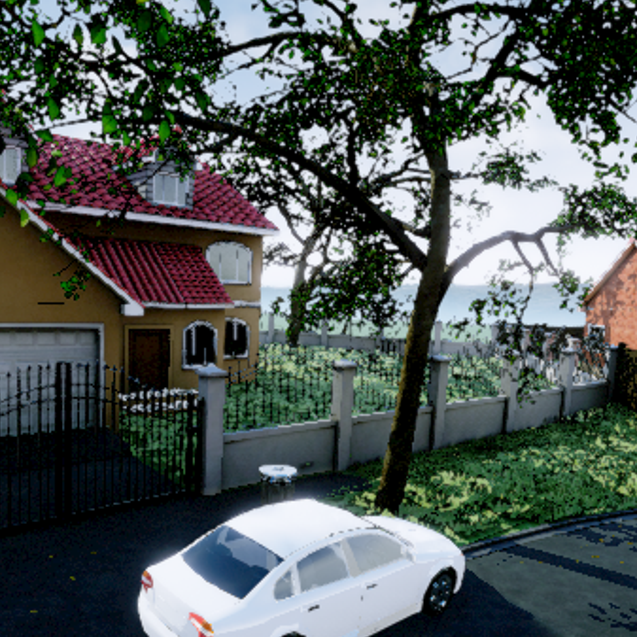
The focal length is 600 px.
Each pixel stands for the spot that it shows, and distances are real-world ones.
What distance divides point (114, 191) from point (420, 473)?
361 inches

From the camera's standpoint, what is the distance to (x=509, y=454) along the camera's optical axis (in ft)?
53.1

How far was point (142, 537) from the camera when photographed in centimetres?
931

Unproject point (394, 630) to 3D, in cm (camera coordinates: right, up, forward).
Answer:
(93, -396, 747)

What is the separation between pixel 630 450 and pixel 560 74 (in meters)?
10.9

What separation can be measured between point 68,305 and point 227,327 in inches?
421

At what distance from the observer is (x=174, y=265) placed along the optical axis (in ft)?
69.8

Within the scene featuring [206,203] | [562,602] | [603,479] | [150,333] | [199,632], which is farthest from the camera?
[206,203]

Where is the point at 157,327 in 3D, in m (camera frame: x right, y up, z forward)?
(-5.38, -0.37, 19.56)

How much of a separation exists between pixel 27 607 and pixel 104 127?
20.0 ft

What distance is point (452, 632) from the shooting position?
7551 millimetres

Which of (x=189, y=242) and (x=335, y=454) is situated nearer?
(x=335, y=454)

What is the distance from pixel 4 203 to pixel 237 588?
10.2 meters

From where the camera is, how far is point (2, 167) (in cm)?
1802

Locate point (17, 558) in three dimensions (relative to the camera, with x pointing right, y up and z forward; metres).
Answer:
(-4.43, -3.53, 8.24)

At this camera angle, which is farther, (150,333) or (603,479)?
(150,333)

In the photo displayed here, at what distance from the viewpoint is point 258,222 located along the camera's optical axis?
24.3 m

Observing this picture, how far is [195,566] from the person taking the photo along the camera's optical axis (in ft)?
21.6

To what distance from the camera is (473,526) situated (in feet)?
36.0

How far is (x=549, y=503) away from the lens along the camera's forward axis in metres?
12.6

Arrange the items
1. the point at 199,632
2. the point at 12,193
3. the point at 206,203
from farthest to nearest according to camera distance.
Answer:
the point at 206,203, the point at 199,632, the point at 12,193

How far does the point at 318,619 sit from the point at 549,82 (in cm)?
1068

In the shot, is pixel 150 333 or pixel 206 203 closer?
pixel 150 333
